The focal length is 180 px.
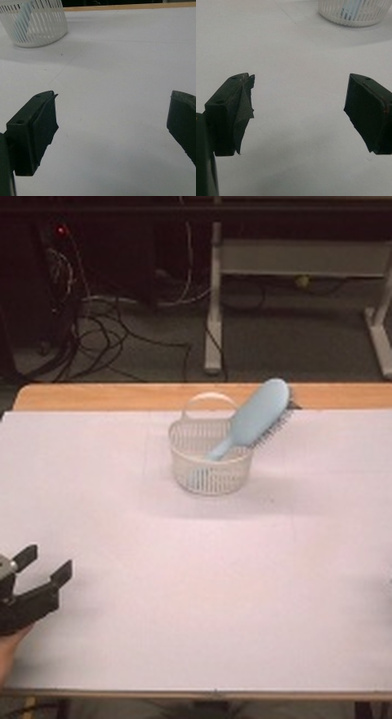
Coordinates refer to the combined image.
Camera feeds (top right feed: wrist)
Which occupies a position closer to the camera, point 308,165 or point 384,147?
point 384,147

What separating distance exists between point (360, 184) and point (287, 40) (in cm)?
19.9

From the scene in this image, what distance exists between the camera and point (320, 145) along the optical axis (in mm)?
148

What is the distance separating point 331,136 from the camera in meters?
0.156

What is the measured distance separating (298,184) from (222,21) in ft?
0.851

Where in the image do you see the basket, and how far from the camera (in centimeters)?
[355, 12], 27.6 centimeters

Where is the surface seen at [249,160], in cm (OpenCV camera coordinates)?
(-3.4, 4.8, 13.4)

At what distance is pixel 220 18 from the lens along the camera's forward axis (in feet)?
0.917

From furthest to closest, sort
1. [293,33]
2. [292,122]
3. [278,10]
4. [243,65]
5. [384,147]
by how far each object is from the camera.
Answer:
[278,10], [293,33], [243,65], [292,122], [384,147]

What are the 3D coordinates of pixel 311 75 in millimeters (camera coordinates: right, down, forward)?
(20, -26, 207)

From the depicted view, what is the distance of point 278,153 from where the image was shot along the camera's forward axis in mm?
140

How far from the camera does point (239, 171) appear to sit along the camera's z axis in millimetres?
128

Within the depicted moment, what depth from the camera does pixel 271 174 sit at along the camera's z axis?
12.9 cm

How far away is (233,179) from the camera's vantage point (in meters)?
0.123

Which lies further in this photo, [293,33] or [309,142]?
[293,33]

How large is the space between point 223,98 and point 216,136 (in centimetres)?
1.7

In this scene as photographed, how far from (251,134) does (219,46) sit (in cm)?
13.9

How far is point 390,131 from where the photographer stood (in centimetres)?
8.0
